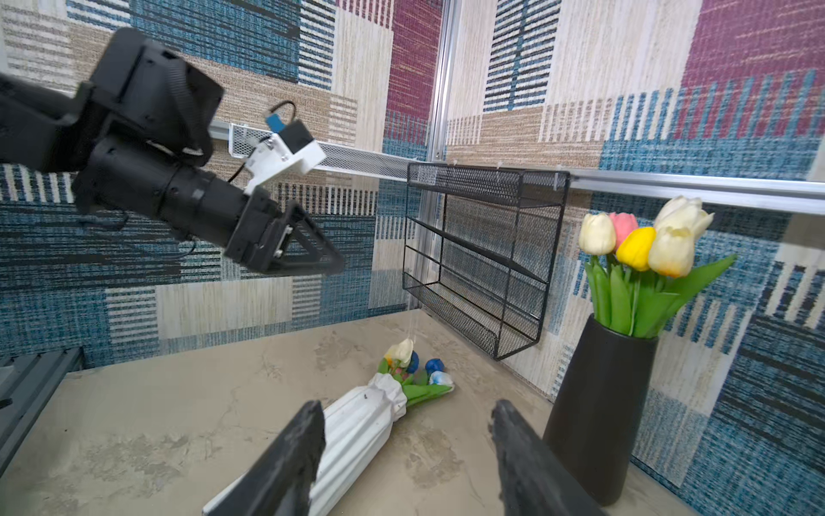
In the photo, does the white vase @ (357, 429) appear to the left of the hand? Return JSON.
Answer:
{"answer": true}
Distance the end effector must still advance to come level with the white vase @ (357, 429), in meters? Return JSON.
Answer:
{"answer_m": 0.159}
